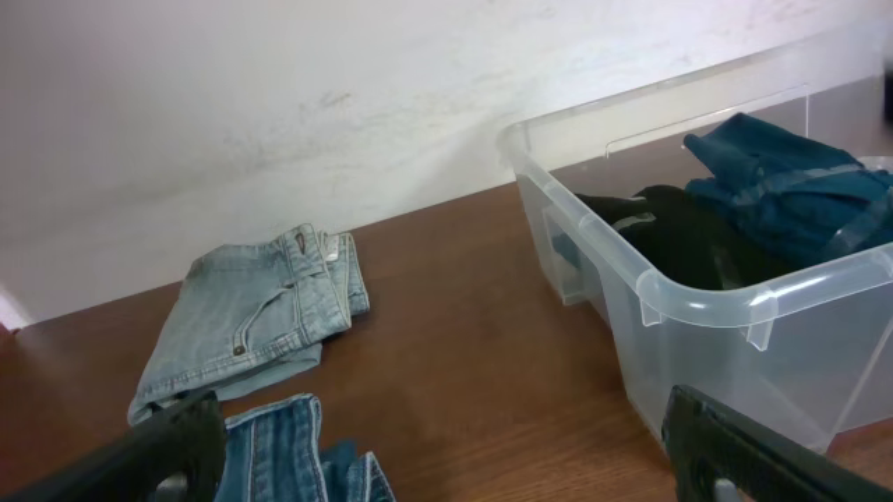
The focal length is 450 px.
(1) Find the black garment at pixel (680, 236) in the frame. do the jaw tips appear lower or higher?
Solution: Lower.
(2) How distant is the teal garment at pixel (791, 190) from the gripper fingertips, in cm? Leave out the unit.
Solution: 32
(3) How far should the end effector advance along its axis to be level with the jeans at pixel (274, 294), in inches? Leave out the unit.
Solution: 13
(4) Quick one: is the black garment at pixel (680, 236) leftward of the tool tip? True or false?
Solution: False.
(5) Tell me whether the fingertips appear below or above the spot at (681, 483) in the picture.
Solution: Above.
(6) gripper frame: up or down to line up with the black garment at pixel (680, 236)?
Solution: down
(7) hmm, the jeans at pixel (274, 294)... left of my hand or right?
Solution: left
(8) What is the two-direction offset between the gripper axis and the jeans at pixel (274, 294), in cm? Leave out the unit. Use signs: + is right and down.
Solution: -18, 17
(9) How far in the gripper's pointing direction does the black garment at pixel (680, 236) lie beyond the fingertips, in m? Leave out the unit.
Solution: 0.20
